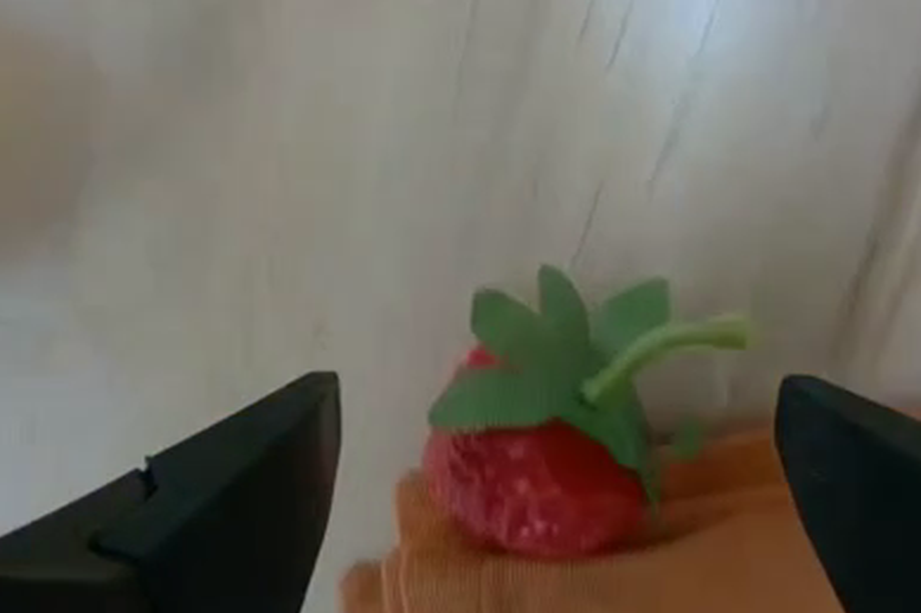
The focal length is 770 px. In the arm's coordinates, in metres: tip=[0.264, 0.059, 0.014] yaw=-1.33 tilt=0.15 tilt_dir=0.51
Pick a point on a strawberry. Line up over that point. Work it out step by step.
Strawberry: pixel (543, 460)
Spot straight below the gripper: (562, 405)
Error right in the picture ≈ -0.003 m
Error up in the picture ≈ -0.002 m
Picture right, in the arm's axes = (cos(yaw), sin(yaw)) = (cos(-1.33), sin(-1.33)) = (0.238, -0.971)
Picture up, in the arm's axes = (-sin(yaw), cos(yaw)) = (0.971, 0.238)
Move = error right × picture right + error up × picture up = -0.003 × (0.238, -0.971) + (-0.002) × (0.971, 0.238) = (-0.003, 0.002) m
Goal = tip + move = (0.264, 0.059) + (-0.003, 0.002) = (0.261, 0.061) m
Distance to move = √((-0.003)² + 0.002²) = 0.004 m
Already lined up (within 0.02 m)? 0.004 < 0.02, so yes
